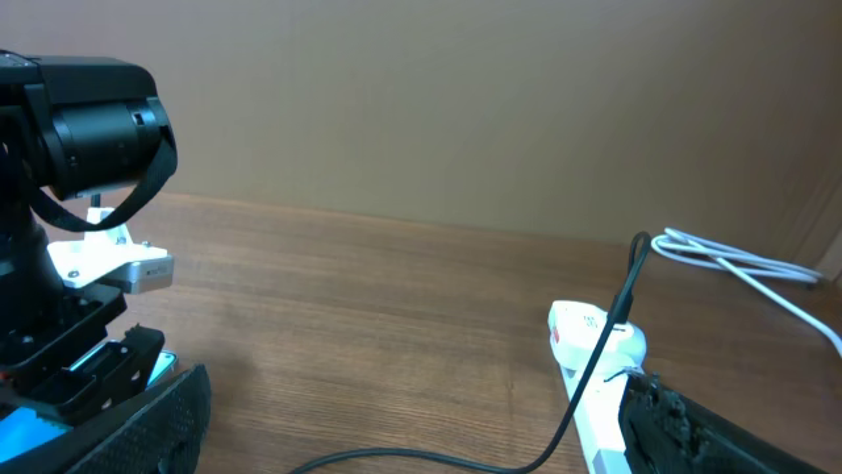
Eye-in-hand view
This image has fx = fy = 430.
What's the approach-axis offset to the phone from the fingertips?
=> Around 11.2 cm.
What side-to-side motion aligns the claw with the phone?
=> Left by 23.7 cm.
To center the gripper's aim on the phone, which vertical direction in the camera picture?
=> Down.
